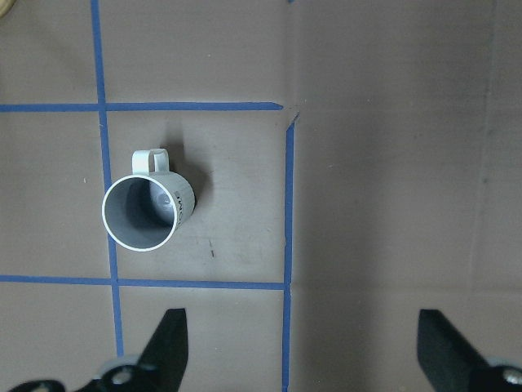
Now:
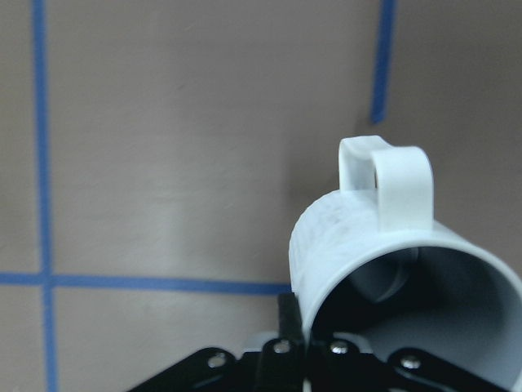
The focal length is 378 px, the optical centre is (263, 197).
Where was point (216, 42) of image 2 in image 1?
out of view
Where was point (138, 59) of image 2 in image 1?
out of view
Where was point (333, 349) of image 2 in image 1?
on the gripper
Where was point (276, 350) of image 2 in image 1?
on the gripper
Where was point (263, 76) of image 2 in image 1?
out of view
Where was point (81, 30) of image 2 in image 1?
out of view
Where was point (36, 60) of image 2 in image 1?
out of view
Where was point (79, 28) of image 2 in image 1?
out of view
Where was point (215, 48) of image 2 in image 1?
out of view
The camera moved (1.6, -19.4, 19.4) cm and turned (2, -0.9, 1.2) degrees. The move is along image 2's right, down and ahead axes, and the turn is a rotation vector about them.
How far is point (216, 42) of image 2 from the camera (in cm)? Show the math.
Same point in image 1: out of view, so can't triangulate
Estimated depth ≈ 26.8 cm
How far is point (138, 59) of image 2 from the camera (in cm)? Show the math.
Same point in image 1: out of view, so can't triangulate
Estimated depth ≈ 27.3 cm
